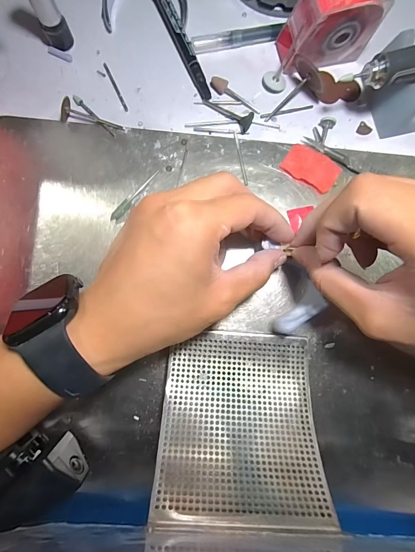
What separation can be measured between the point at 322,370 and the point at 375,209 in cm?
13.5

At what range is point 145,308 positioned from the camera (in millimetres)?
149

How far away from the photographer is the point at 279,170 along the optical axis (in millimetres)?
236

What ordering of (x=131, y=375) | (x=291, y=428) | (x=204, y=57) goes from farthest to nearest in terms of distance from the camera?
(x=204, y=57) → (x=131, y=375) → (x=291, y=428)

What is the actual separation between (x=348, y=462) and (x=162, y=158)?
0.26 metres

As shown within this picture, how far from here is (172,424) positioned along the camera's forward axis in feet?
0.62

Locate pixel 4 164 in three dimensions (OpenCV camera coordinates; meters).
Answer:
(-0.154, -0.085, 0.229)

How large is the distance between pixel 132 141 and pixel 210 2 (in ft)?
0.46

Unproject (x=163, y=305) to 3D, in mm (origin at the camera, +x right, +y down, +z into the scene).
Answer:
(-22, 14, 150)

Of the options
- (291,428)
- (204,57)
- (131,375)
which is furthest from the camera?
(204,57)

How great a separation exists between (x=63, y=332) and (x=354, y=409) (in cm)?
20.3

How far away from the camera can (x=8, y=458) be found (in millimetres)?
170

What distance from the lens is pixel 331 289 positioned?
174 mm

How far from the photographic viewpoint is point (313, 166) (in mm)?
233

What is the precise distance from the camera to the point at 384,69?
197mm

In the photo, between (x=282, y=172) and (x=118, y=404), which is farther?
(x=282, y=172)

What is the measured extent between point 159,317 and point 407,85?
0.24m

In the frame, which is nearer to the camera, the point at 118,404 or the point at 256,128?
the point at 118,404

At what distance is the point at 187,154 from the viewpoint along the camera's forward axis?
234 mm

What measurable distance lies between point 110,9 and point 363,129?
0.23 metres

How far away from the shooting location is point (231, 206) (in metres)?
0.16

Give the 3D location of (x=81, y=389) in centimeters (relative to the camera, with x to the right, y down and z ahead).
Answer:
(-6.6, 5.9, 15.7)

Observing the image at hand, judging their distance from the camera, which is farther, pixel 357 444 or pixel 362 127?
pixel 362 127
